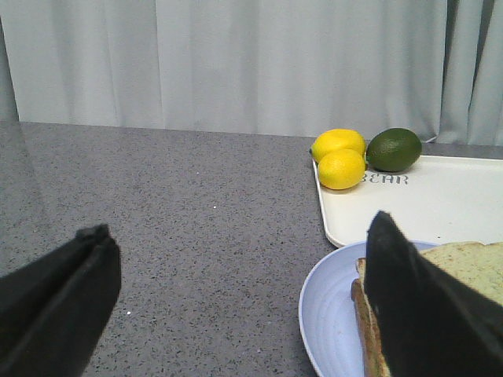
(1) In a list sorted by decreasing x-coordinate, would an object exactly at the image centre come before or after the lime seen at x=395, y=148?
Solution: After.
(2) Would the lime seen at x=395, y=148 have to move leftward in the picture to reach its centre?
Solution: Yes.
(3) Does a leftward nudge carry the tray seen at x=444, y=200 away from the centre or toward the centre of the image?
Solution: Toward the centre.
